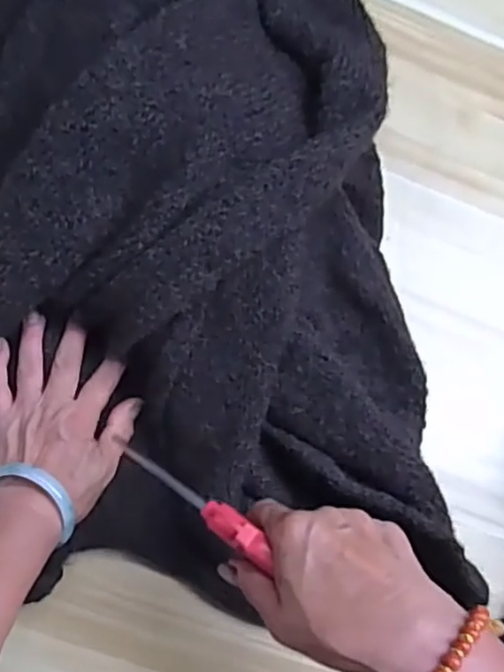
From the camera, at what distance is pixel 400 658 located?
0.966 ft

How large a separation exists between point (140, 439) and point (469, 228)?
1.069 feet

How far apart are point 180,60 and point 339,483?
0.299 m

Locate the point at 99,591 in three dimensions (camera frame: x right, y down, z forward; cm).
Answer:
(-11.7, 19.6, 48.2)

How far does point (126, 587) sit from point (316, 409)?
0.663ft

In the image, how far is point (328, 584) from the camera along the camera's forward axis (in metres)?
0.323

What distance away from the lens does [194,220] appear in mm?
433

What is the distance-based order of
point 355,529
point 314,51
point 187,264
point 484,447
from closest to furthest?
point 355,529 → point 187,264 → point 314,51 → point 484,447

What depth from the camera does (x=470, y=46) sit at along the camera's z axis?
614 mm

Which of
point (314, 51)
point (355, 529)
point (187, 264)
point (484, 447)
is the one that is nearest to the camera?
point (355, 529)

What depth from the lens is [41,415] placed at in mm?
457

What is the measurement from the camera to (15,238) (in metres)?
0.431

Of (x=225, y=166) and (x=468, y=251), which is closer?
(x=225, y=166)

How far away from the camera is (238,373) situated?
0.448 metres

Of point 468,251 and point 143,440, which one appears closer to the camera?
point 143,440

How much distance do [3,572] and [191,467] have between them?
146 millimetres

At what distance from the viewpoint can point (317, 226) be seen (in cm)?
51.0

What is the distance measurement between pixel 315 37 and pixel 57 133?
196 millimetres

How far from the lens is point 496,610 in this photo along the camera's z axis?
1.792 ft

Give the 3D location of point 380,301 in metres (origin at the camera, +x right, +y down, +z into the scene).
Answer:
(0.093, -0.023, 0.508)

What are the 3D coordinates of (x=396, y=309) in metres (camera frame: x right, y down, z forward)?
(0.109, -0.019, 0.531)

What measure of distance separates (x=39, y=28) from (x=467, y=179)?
35.9 cm
